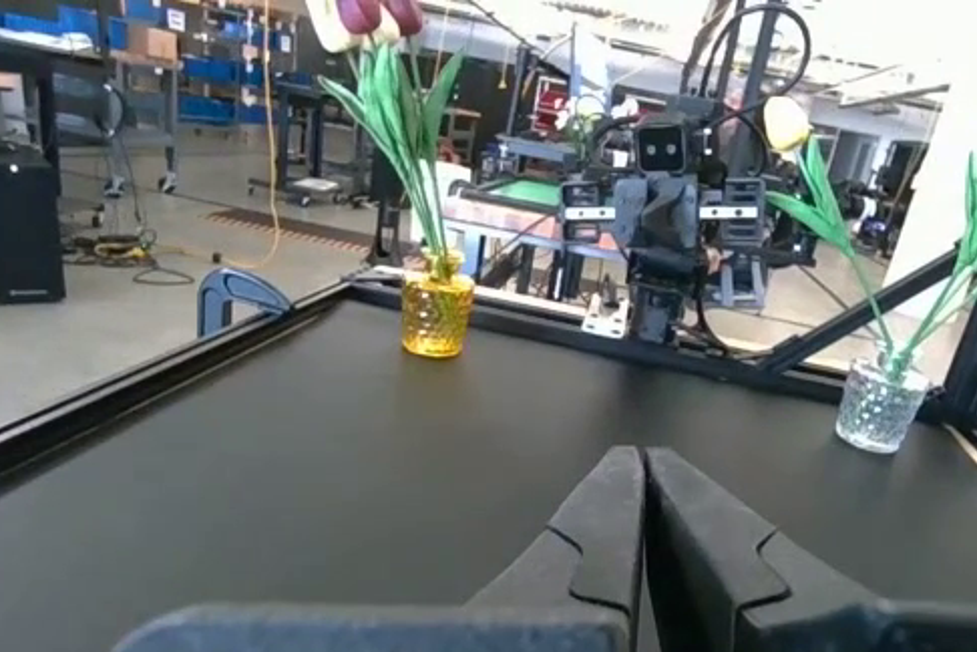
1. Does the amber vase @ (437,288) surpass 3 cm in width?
Yes
